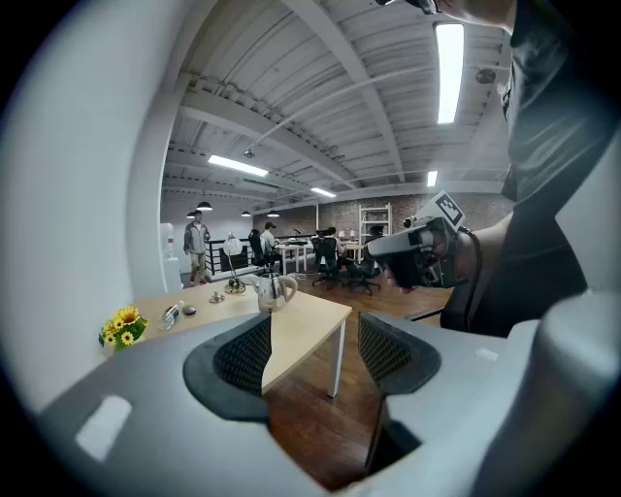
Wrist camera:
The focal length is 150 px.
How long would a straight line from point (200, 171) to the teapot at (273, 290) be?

4.5 m

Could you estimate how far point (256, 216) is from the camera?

5.8 m

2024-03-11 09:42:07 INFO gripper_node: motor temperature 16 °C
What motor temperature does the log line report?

The log line reports a motor temperature of 16 °C.

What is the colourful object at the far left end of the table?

It is a bunch of yellow flowers with green leaves.

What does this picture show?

It is a fisheye view from a gripper facing a wooden table in an open office, with people in the background and a person in dark clothing close by on the right.

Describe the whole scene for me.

A gripper with two dark ridged fingers points towards a light wooden table with several items on it. Behind it is an open office with desks, chairs, a few people and a brick wall. Bright strip lights hang under a pale beamed ceiling.

